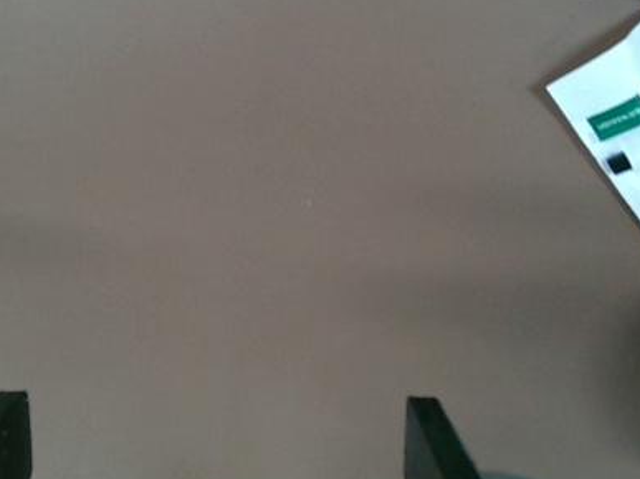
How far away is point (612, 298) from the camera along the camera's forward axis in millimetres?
571

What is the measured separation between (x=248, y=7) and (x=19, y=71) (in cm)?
20.1

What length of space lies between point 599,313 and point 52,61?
51.0cm

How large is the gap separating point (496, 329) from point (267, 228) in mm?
219

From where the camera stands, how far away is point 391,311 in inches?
22.64

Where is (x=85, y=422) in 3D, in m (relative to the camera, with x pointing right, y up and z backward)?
(-0.225, -0.174, -0.611)

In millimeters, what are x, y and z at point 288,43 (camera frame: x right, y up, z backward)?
(-25, 157, -501)

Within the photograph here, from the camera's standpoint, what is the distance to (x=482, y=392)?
1.969 ft

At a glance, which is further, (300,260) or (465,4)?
(300,260)

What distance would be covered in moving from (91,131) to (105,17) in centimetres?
9.6

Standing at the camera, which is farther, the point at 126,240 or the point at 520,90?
the point at 126,240

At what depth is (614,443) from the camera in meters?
0.616

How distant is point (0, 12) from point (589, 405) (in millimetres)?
611

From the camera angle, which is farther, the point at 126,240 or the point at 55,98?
the point at 126,240

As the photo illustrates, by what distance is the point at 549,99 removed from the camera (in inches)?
20.34

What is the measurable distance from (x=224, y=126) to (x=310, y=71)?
84 mm

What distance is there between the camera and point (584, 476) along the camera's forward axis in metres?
0.627

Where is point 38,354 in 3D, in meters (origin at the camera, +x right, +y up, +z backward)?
(-0.263, -0.107, -0.589)

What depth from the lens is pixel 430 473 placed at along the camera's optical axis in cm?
13.2

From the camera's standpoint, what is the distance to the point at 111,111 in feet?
1.696

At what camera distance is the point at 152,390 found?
60.1cm
